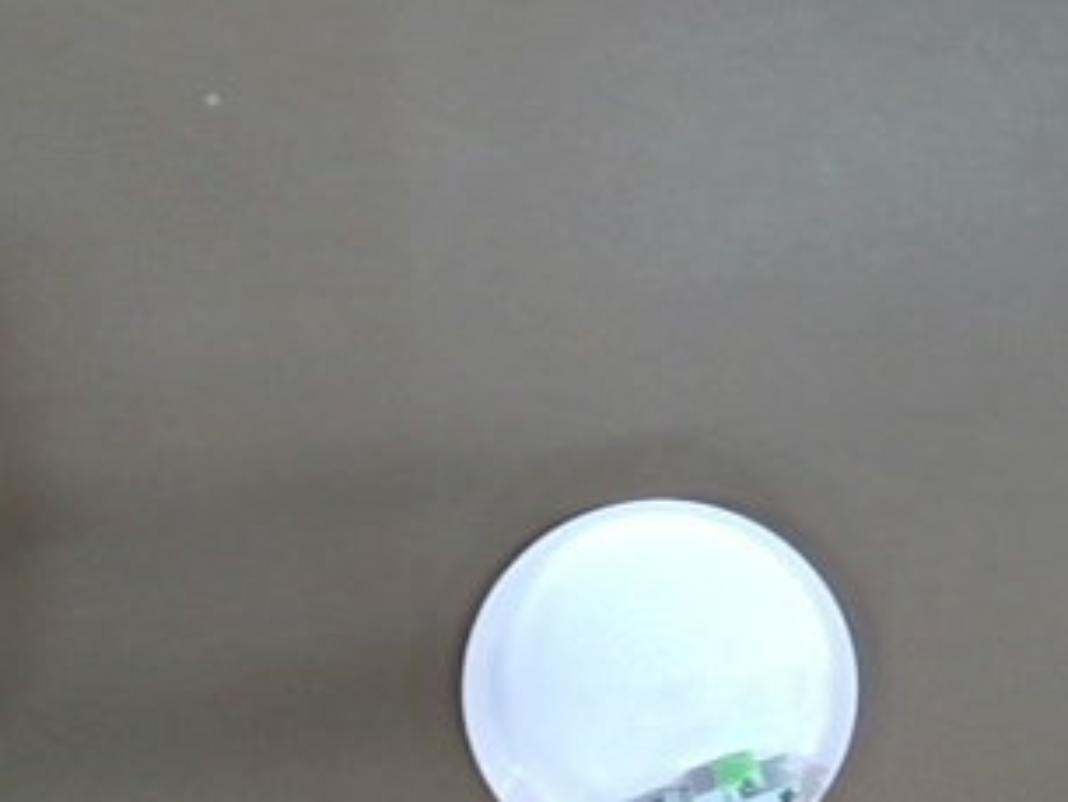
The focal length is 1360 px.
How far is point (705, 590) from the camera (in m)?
0.639
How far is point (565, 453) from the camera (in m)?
0.636
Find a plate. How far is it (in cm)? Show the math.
Pixel: (660, 639)
Edges: (463, 689), (856, 689)
Span in pixels = 856 - 463 = 393 px
Real span ≈ 18.5 cm
Distance = focal length · real span / span in pixels = 1360 · 18.5 / 393 = 64.0 cm
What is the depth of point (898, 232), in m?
0.618
